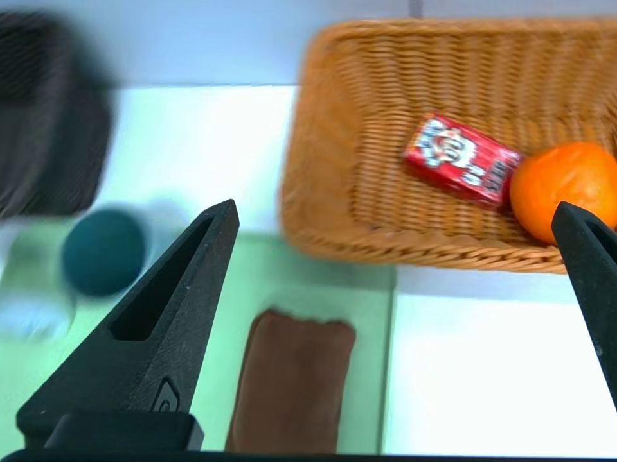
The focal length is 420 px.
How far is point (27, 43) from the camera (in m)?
0.380
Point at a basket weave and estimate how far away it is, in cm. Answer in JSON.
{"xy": [549, 82], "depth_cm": 34.8}
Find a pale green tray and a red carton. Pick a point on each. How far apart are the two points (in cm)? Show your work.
Pale green tray: pixel (318, 289), depth ≈ 36.6 cm
Red carton: pixel (455, 158), depth ≈ 33.9 cm
Difference in the image plane ≈ 15.9 cm
Depth difference = 36.6 - 33.9 = 2.7 cm
Total distance = √(difference in the image plane² + depth difference²) = √(15.9² + 2.7²) = 16.1 cm
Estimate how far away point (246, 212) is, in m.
0.399
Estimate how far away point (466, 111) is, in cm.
38.4
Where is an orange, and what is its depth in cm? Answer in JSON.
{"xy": [572, 174], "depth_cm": 27.9}
